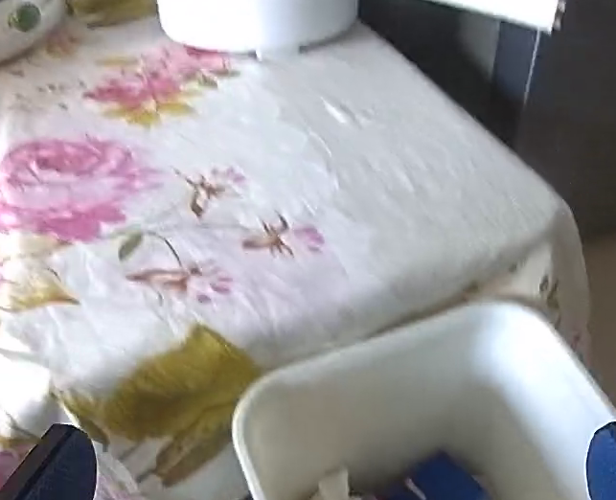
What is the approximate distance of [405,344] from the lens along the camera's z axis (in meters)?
0.377

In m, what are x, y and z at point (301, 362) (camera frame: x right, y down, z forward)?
(-0.004, 0.069, 0.360)

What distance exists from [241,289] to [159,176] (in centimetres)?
13.3

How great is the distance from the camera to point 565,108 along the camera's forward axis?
577mm

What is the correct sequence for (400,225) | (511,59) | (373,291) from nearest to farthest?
1. (373,291)
2. (400,225)
3. (511,59)

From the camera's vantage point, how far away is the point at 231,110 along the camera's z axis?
486mm

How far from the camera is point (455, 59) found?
0.693 metres

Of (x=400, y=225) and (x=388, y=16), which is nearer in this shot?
(x=400, y=225)

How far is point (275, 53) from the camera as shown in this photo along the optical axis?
0.556m

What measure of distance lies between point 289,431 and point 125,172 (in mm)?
223

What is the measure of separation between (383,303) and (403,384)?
91 millimetres

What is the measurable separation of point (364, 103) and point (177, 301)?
0.252 m

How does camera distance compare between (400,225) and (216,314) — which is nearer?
(216,314)

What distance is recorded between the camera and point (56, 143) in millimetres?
461

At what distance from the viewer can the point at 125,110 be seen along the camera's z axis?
495 mm

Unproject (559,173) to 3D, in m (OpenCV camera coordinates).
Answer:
(0.293, -0.090, 0.642)

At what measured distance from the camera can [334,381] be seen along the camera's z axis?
1.228ft
